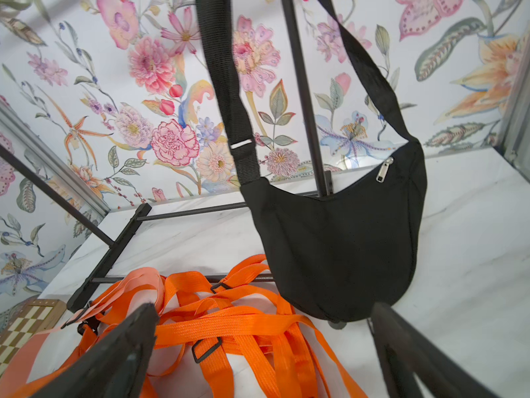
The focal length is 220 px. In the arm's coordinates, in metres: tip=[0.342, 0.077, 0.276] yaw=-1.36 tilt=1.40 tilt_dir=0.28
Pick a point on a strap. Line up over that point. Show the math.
Strap: pixel (227, 86)
Spot straight below the gripper: below the picture
Offset right in the picture ≈ -0.018 m
Offset up in the picture ≈ 0.170 m
Picture right, in the arm's axes = (cos(yaw), sin(yaw)) = (cos(-1.36), sin(-1.36)) = (0.209, -0.978)
Picture up, in the arm's axes = (-sin(yaw), cos(yaw)) = (0.978, 0.209)
Move = offset right × picture right + offset up × picture up = -0.018 × (0.209, -0.978) + 0.170 × (0.978, 0.209) = (0.162, 0.053) m
Target = tip + move = (0.342, 0.077) + (0.162, 0.053) = (0.504, 0.130) m
Length of the move = √(0.162² + 0.053²) = 0.170 m
Lined up before moving (within 0.02 m)? 0.170 ≥ 0.02, so no
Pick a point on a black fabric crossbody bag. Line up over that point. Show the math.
Black fabric crossbody bag: pixel (338, 240)
Spot straight below the gripper: below the picture
Offset right in the picture ≈ 0.052 m
Offset up in the picture ≈ 0.177 m
Picture right, in the arm's axes = (cos(yaw), sin(yaw)) = (cos(-1.36), sin(-1.36)) = (0.209, -0.978)
Picture up, in the arm's axes = (-sin(yaw), cos(yaw)) = (0.978, 0.209)
Move = offset right × picture right + offset up × picture up = 0.052 × (0.209, -0.978) + 0.177 × (0.978, 0.209) = (0.184, -0.014) m
Target = tip + move = (0.342, 0.077) + (0.184, -0.014) = (0.526, 0.063) m
Length of the move = √(0.184² + (-0.014)²) = 0.185 m
Lined up before moving (within 0.02 m)? 0.185 ≥ 0.02, so no
